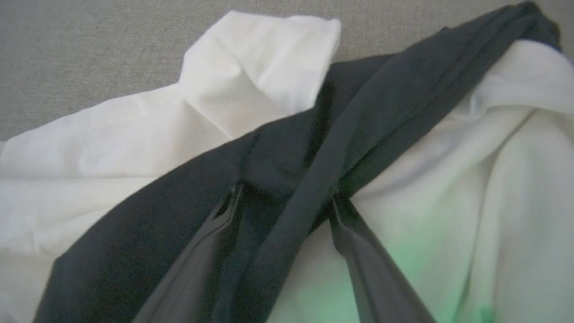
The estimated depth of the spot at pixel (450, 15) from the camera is 0.158 metres.
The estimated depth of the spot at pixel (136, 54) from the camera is 0.165 metres.
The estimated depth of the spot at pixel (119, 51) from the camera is 0.168 metres.
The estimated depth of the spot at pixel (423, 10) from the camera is 0.161 metres.
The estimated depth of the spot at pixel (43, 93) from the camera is 0.162 metres.
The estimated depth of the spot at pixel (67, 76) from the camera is 0.164 metres.
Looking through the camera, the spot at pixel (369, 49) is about 0.153 metres away.
